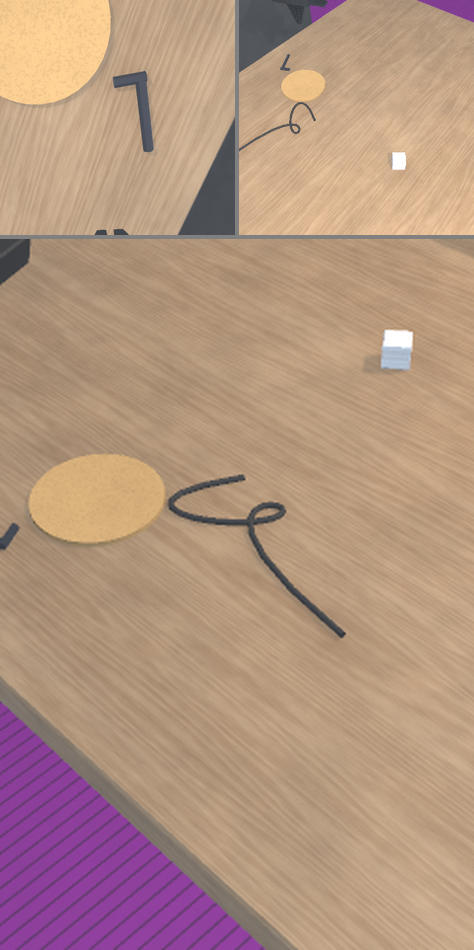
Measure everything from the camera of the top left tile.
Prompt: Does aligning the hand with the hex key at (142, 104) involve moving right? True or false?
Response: True.

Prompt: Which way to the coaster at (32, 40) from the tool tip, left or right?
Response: I'm going with left.

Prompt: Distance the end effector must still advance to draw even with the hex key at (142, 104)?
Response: 9 cm more.

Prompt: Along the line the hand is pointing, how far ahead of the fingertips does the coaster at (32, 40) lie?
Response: Around 10 cm to go.

